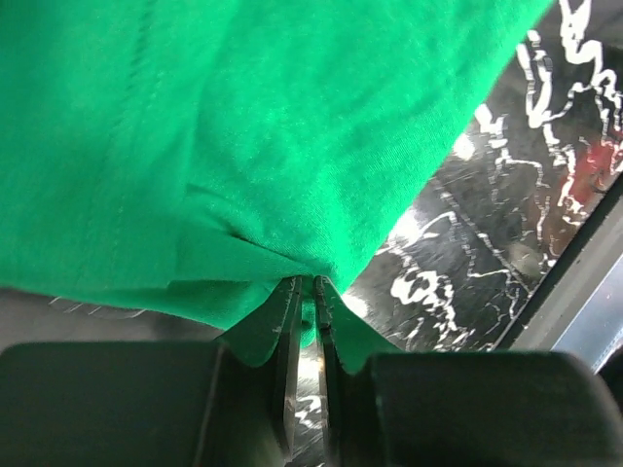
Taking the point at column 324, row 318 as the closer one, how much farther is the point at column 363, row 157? 4.1cm
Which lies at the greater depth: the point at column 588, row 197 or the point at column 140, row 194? The point at column 588, row 197
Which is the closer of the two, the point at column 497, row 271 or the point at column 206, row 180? The point at column 206, row 180
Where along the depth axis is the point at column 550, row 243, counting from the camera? 32.5cm
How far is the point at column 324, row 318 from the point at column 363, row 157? 6.7cm
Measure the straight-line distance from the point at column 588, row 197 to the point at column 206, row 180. 34.5cm
